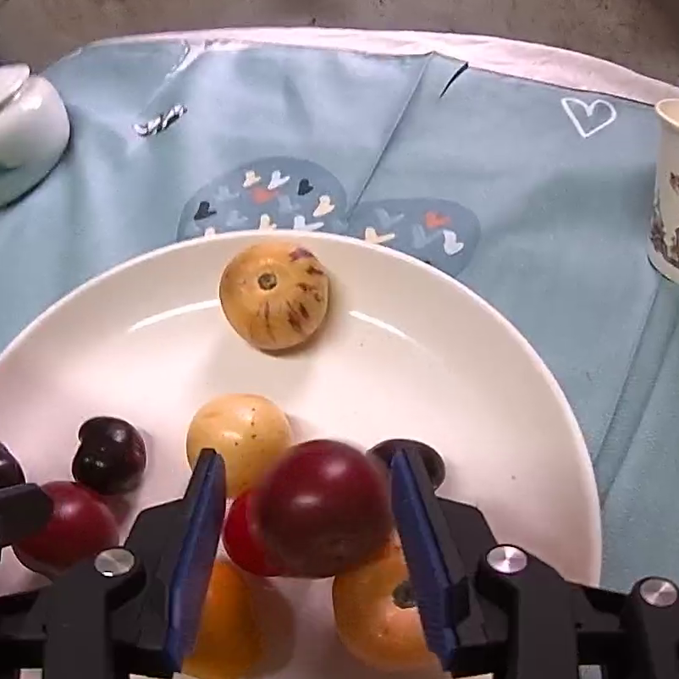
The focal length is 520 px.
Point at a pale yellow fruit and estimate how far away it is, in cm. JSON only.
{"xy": [240, 434], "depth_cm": 16.8}
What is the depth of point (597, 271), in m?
0.230
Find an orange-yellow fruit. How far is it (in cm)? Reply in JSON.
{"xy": [382, 611], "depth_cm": 13.1}
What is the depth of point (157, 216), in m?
0.300
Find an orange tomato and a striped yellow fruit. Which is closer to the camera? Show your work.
Orange tomato: pixel (222, 621), depth ~ 13.1 cm
Striped yellow fruit: pixel (274, 295), depth ~ 20.5 cm
Compare the depths: 13.1 < 20.5
Answer: orange tomato
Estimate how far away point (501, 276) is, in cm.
23.7
